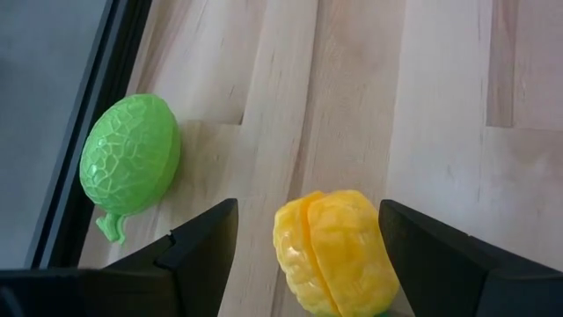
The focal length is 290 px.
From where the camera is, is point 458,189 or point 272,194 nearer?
point 458,189

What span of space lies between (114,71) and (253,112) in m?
0.108

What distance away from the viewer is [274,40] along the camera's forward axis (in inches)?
7.24

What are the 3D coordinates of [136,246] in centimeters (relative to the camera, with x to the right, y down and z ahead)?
(-9.3, 5.4, 17.9)

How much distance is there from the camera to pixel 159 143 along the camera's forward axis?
5.93 inches

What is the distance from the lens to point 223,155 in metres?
0.176

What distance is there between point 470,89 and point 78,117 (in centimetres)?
23.9

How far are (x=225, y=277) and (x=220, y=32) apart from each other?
16.7cm

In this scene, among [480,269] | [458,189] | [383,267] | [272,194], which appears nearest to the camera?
[480,269]

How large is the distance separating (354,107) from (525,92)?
8.4cm

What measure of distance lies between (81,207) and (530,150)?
25.8 cm

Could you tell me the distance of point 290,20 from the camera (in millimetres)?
184

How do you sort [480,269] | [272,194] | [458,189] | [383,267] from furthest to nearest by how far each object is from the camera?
1. [272,194]
2. [458,189]
3. [383,267]
4. [480,269]

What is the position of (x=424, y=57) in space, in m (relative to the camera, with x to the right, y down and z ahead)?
(0.078, -0.057, 0.157)

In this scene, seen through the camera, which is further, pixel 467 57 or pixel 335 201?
pixel 467 57

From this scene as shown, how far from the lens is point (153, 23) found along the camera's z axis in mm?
214

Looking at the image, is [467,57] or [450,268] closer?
[450,268]

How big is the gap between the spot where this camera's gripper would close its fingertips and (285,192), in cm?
5.3

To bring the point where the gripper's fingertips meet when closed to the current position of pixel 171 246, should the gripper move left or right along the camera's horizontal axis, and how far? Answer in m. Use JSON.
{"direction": "left", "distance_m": 0.037}

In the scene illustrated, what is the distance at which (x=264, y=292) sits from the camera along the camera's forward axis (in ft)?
0.504

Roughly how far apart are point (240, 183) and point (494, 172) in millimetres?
133

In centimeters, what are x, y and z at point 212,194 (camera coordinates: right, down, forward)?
(-4.3, 2.0, 17.3)

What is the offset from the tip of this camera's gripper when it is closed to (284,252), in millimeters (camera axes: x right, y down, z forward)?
(-10, 19, 11)

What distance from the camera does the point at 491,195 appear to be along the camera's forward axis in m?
0.136

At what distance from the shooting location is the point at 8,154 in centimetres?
135.5

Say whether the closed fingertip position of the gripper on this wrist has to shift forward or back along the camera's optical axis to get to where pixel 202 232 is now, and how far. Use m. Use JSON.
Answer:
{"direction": "back", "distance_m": 0.034}

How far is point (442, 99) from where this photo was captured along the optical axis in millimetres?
150
